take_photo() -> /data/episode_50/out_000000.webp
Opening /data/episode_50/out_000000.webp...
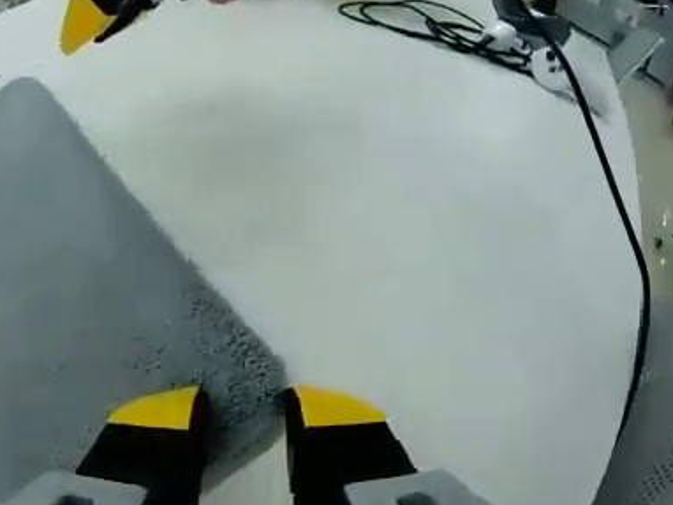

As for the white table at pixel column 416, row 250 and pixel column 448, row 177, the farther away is pixel column 448, row 177.
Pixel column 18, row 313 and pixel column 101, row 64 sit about 0.29 m from each other.
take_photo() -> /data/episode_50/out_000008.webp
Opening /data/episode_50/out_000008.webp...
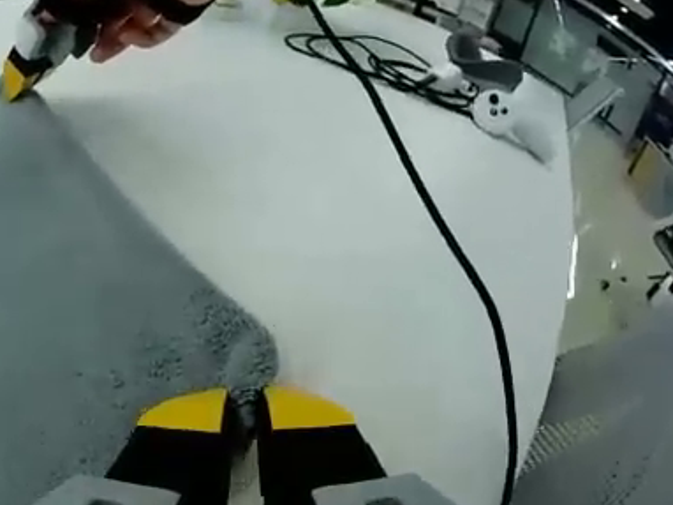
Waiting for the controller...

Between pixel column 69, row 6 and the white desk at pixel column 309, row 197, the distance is 0.21 m.
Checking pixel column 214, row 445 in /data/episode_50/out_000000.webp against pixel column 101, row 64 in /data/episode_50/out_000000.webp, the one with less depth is pixel column 214, row 445 in /data/episode_50/out_000000.webp.
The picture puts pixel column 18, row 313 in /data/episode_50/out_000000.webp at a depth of 0.12 m.
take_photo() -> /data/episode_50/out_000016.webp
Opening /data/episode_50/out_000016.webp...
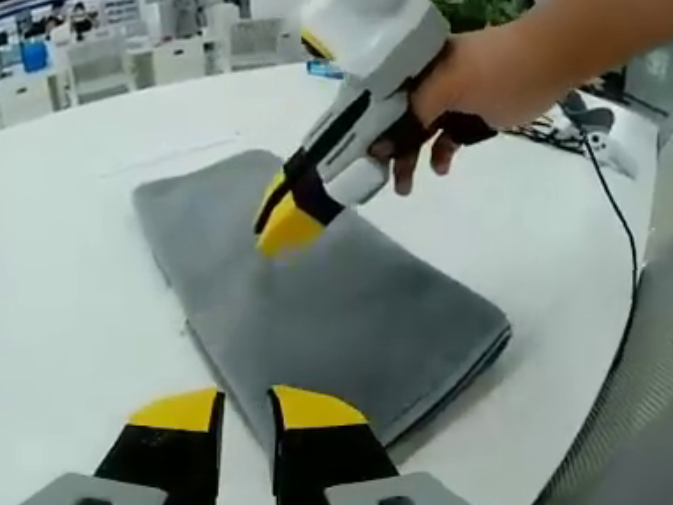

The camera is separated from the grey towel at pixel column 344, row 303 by 0.28 m.
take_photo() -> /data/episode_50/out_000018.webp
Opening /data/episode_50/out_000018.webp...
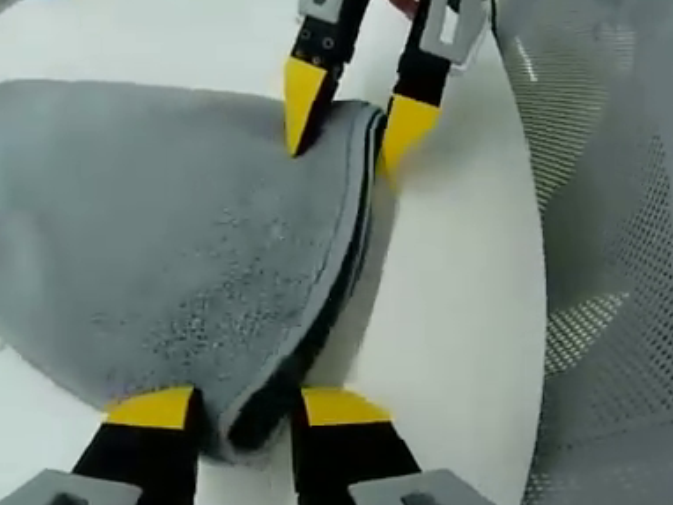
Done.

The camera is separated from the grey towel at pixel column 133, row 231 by 0.15 m.
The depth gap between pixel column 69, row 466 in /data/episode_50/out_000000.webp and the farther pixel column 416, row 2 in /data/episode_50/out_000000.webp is 0.53 m.
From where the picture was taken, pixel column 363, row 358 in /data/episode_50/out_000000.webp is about 0.15 m away.
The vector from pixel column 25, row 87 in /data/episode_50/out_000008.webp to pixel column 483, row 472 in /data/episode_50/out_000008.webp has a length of 0.38 m.
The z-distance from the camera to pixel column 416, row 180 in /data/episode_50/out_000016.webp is 0.47 m.
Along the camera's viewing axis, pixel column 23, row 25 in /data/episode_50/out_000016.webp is 3.57 m out.
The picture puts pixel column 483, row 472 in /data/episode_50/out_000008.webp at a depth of 0.14 m.
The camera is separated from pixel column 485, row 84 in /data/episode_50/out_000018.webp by 0.24 m.
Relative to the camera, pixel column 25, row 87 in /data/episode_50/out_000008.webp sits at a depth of 0.19 m.
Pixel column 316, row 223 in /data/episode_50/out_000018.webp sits 0.16 m from the camera.
